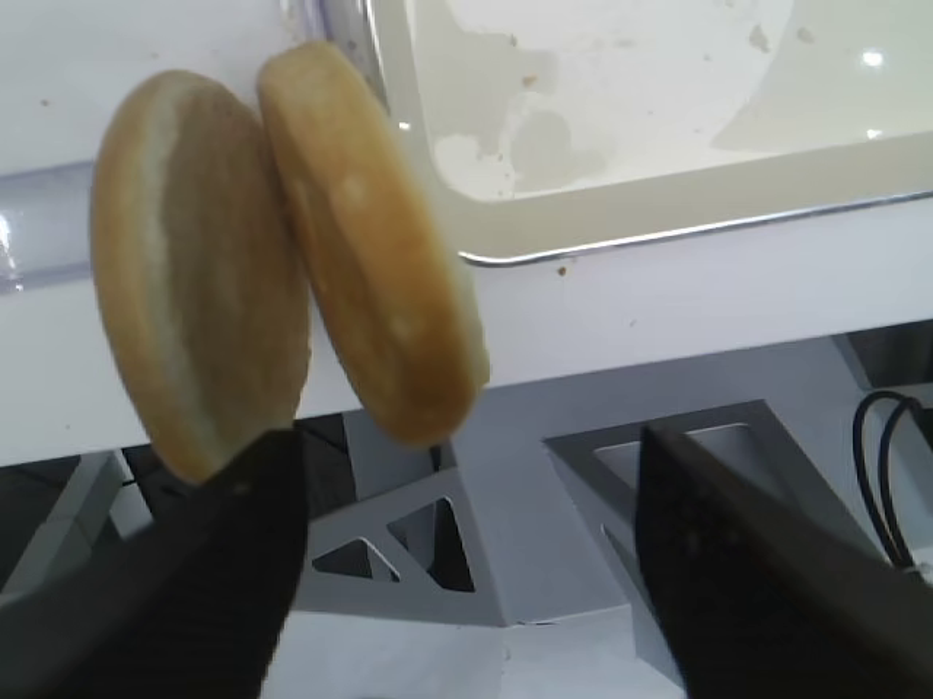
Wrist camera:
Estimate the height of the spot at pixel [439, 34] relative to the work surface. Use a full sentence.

The spot at pixel [439, 34] is 0.0 inches above the work surface.

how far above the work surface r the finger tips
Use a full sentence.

The fingertips are 4.6 inches off the work surface.

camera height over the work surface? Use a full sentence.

The camera is 8.2 inches above the work surface.

